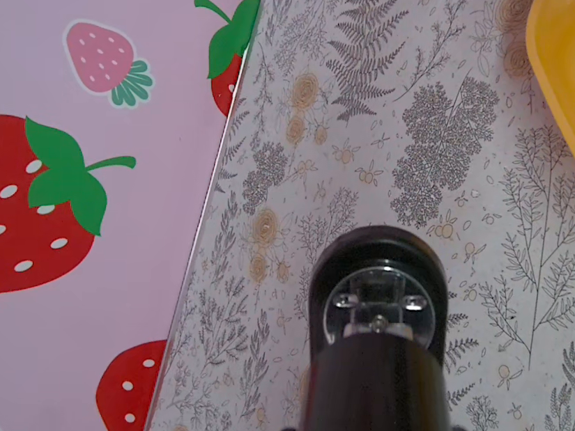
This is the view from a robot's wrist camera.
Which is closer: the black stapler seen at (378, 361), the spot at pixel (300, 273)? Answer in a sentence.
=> It looks like the black stapler seen at (378, 361) is nearer.
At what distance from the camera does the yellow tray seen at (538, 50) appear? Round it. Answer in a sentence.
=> The depth is 0.27 metres.
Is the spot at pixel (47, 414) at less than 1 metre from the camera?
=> Yes
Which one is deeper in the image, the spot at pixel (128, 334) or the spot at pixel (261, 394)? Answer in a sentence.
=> I think the spot at pixel (128, 334).
